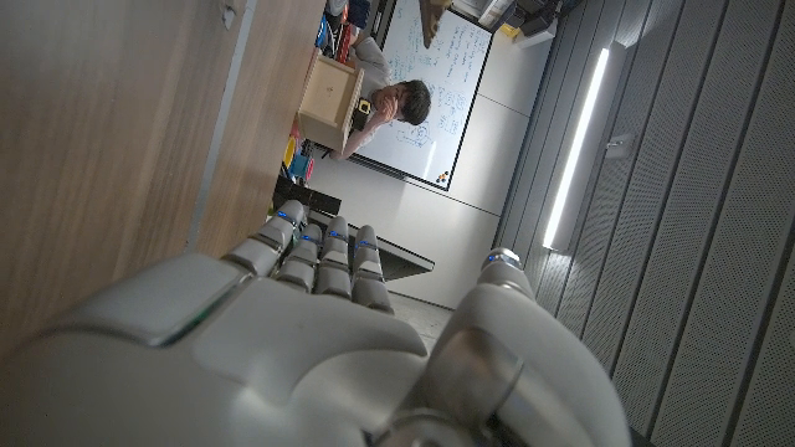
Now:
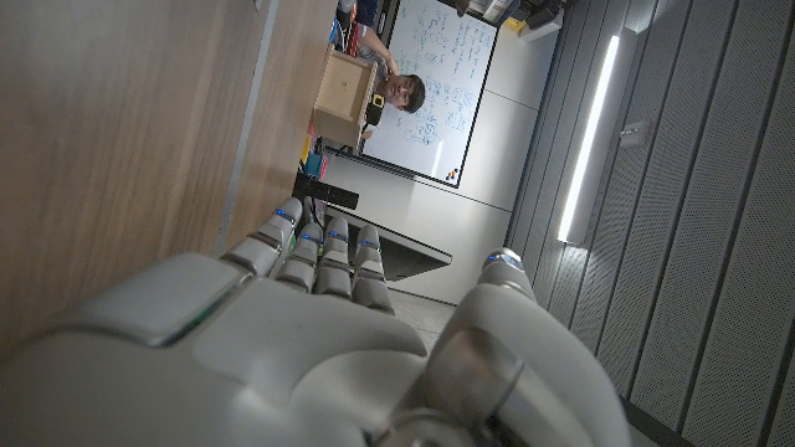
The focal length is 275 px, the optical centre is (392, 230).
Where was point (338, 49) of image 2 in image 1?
[326, 52]
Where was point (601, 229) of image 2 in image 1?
[585, 237]
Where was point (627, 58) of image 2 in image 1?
[616, 72]
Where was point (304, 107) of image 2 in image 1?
[286, 110]
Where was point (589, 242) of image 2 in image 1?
[573, 250]
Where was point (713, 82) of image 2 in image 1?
[694, 101]
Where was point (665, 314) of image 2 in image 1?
[640, 323]
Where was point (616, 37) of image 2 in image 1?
[606, 50]
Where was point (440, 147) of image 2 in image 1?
[432, 149]
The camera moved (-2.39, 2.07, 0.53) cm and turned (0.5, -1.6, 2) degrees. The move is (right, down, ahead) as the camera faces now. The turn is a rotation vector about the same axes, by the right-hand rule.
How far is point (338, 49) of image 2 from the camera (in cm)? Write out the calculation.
Match in image 1: (326, 52)
Lens distortion: small, but non-square pixels can throw off triangulation
Depth ≈ 79.2 cm
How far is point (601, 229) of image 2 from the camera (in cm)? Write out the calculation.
Match in image 1: (585, 237)
Lens distortion: small
With the camera's turn undone = (585, 237) rotated by (-0.5, 1.6, -2) degrees = (597, 233)
Shift in x = 597 − 601 = -4 px, too small to triangulate
Depth ≈ 158.1 cm
